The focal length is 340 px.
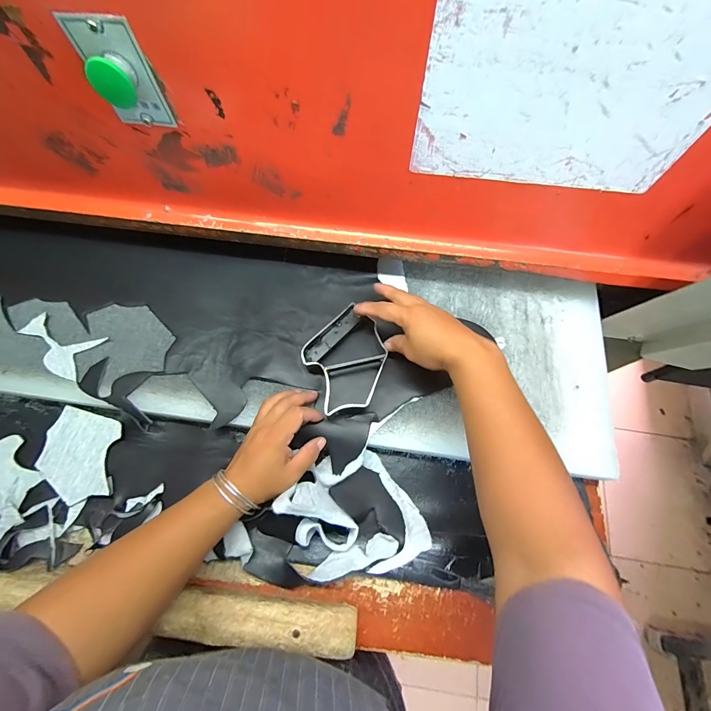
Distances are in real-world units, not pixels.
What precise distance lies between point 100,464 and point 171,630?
21.8cm

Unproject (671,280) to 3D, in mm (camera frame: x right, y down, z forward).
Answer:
(406, -96, 440)

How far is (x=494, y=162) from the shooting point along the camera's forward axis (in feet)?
1.148

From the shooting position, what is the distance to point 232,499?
362mm

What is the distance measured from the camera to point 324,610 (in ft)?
1.211

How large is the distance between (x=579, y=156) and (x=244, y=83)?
32.6 centimetres

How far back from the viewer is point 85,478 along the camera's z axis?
0.428 metres

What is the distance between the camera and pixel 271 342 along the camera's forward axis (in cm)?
47.7

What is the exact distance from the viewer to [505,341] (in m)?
0.487

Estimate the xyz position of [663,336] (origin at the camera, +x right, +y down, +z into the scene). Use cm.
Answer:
(47.1, -2.9, 52.4)

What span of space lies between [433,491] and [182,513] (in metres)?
0.298

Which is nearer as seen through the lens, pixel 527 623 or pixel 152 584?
pixel 527 623

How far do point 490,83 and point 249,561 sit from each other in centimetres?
52.8

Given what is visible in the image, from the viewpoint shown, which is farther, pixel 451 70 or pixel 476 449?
pixel 476 449

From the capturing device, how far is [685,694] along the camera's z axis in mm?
1126

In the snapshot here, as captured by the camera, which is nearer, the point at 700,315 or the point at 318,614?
the point at 318,614

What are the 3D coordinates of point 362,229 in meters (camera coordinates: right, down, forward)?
(0.009, -0.172, 0.468)

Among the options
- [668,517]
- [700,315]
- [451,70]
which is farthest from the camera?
[668,517]

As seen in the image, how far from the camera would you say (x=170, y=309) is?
0.512 meters

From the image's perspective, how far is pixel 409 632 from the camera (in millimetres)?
381

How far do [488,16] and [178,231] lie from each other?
0.428 metres

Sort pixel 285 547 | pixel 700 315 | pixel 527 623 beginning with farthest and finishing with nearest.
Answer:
pixel 700 315 > pixel 285 547 > pixel 527 623

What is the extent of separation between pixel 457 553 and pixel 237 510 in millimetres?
260
